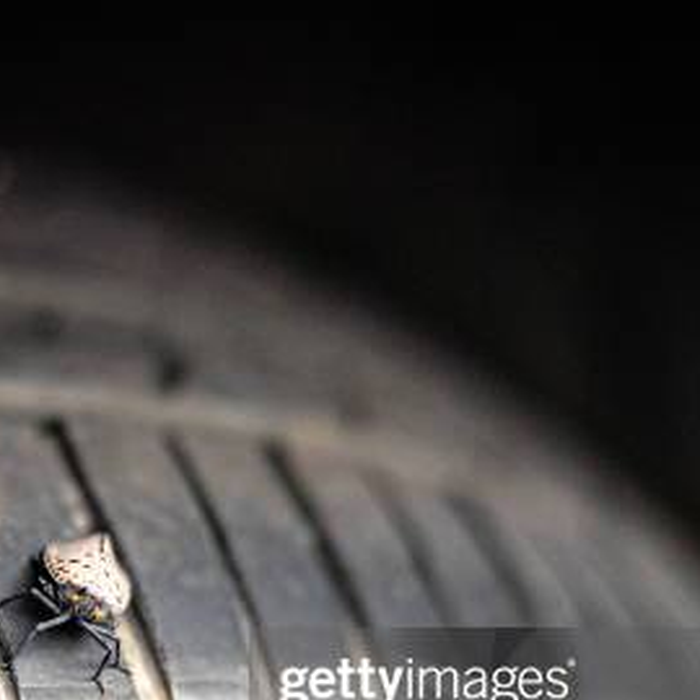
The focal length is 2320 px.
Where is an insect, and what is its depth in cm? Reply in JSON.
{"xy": [79, 595], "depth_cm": 32.6}
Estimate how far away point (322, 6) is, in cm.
43.4
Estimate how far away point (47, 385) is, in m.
0.376
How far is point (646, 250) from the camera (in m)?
0.435
